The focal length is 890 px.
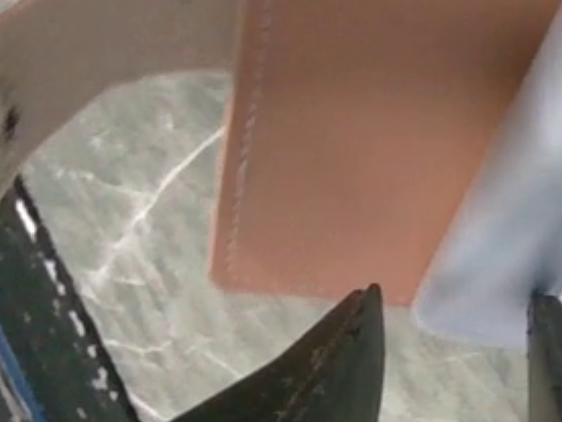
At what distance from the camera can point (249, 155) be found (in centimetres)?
14.7

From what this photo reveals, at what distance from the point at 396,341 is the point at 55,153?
0.141 meters

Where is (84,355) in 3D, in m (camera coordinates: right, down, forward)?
(-0.067, 0.052, 0.340)

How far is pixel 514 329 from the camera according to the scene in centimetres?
15.0

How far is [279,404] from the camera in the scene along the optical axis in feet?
0.317

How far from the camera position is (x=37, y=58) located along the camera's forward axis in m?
0.117

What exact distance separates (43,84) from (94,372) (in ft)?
0.771

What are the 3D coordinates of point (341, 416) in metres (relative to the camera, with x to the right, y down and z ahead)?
(0.007, 0.024, 0.103)

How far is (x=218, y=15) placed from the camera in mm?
137

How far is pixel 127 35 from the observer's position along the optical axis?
0.426 feet

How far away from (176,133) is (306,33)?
0.131m

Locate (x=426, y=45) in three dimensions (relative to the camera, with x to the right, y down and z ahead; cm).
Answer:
(2.2, -2.5, 13.4)

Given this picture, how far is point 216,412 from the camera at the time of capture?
9.6 centimetres

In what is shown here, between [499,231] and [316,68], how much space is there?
38 millimetres

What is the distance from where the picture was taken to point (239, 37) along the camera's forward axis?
0.442 feet

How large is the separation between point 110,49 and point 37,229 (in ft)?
0.710

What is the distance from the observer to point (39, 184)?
1.060 ft

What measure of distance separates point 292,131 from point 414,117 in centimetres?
2.0
